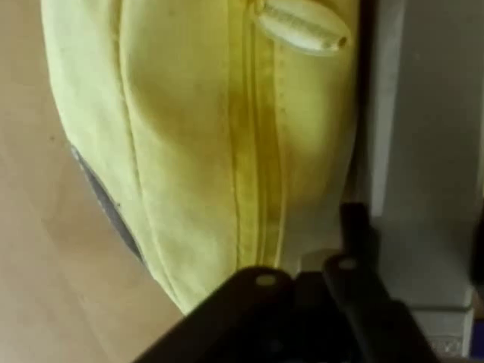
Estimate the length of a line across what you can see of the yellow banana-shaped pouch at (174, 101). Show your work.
Real span ≈ 8.5 cm
Edge pixels: (55, 101), (355, 101)
Span in the image = 355 - 55 = 300 px
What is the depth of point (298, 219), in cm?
16.1
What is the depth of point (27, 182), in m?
0.215
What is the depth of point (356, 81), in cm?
15.0
